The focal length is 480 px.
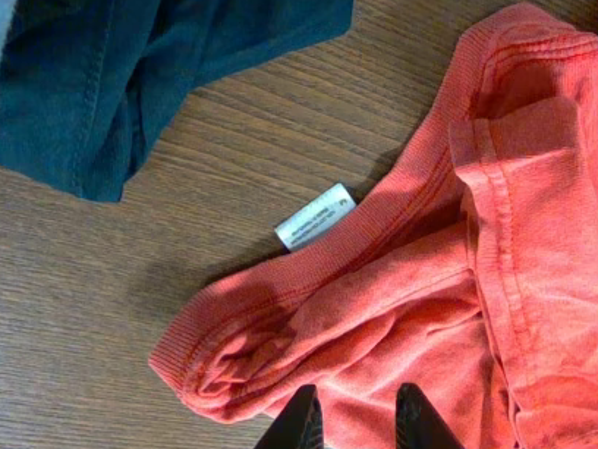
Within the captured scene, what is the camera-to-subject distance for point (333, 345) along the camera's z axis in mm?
188

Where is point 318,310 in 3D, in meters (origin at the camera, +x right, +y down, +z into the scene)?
(0.008, 0.034, 0.186)

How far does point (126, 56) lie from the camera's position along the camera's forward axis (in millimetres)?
143

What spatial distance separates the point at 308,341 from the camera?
0.18 metres

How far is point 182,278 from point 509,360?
5.62 inches

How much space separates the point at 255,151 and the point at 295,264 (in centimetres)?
4.7

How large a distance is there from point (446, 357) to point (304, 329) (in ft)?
0.24

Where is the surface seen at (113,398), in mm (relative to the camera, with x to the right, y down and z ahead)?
(-76, 72, 205)

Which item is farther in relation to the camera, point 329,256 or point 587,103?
point 329,256

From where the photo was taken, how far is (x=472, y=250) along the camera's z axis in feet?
0.60

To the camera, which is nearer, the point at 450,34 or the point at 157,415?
the point at 450,34

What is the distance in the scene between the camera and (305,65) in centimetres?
18.2

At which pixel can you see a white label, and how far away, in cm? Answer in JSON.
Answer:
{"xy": [315, 216], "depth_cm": 19.7}

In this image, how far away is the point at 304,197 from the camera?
194mm

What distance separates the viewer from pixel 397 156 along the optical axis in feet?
0.64

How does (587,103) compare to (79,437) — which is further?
(79,437)

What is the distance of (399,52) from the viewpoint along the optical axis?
0.18 m

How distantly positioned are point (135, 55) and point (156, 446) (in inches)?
6.36
